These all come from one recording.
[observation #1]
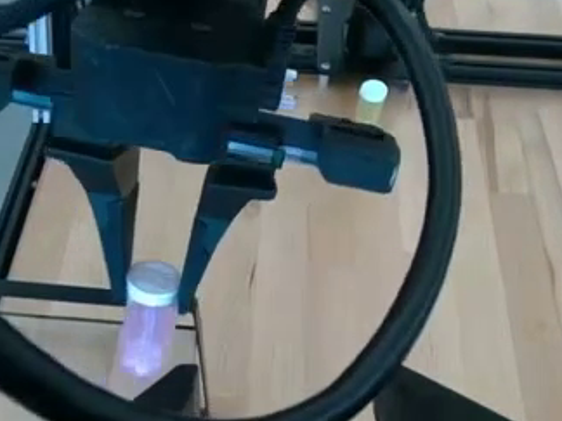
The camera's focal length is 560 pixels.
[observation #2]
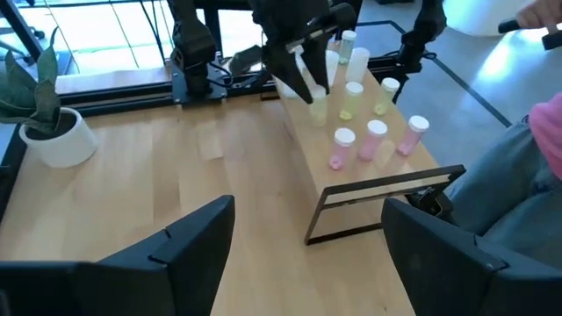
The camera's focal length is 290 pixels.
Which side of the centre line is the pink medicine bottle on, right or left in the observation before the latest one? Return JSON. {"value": "left"}
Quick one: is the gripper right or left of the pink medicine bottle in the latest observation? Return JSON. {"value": "left"}
